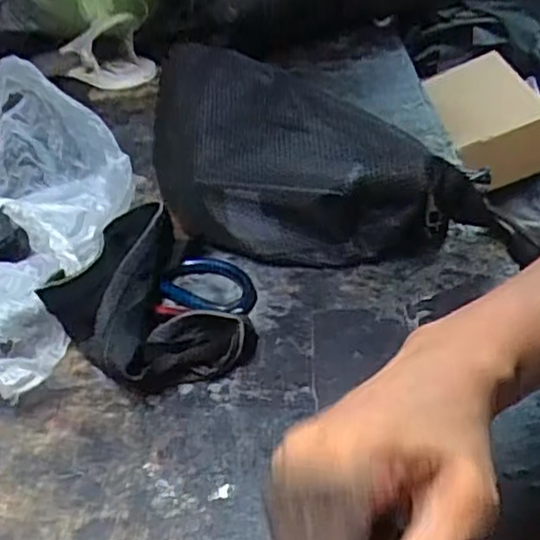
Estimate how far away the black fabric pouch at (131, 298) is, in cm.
45.2
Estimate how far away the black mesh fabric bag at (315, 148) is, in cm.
51.4
